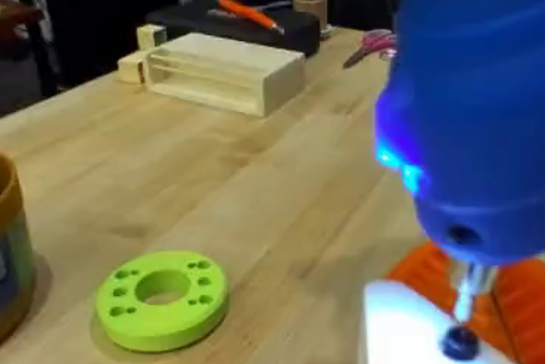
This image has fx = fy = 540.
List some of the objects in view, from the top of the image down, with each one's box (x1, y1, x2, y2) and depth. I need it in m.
- small wooden block: [137, 24, 168, 52], 0.758 m
- pink scissors: [343, 29, 396, 69], 0.942 m
- small wooden block: [144, 34, 305, 116], 0.654 m
- small wooden block: [118, 52, 150, 84], 0.739 m
- lime green plastic ring: [96, 251, 227, 352], 0.387 m

